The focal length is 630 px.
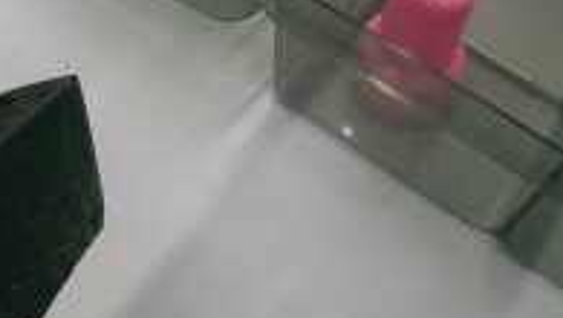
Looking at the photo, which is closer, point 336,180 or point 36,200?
point 36,200

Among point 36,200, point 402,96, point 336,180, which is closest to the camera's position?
point 36,200

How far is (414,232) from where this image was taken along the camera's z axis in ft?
0.452

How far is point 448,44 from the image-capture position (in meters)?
0.130

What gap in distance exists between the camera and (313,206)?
0.140m

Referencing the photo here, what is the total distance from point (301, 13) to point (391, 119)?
2.8 centimetres

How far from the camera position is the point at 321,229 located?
5.42 inches

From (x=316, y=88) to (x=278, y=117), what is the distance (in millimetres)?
17

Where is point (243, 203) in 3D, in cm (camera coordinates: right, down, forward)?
(-0.8, 1.0, 14.0)

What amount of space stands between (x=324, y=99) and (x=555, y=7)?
57 mm

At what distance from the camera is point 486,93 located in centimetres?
15.5

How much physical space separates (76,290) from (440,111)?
0.078m

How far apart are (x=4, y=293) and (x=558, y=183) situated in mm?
84

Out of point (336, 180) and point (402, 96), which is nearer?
point (402, 96)

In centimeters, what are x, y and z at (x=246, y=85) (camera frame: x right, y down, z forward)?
(-0.8, -1.8, 15.6)

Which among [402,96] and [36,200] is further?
[402,96]

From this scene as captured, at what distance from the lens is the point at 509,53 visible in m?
0.155

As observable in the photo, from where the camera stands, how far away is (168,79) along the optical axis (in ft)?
0.510

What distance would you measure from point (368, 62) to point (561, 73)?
62mm

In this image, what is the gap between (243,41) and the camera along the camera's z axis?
6.39 inches

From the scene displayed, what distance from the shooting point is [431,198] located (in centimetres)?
13.9

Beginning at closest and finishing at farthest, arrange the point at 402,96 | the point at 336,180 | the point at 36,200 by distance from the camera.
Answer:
the point at 36,200 < the point at 402,96 < the point at 336,180

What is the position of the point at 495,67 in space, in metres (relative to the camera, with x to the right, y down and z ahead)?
(0.056, -0.024, 0.159)
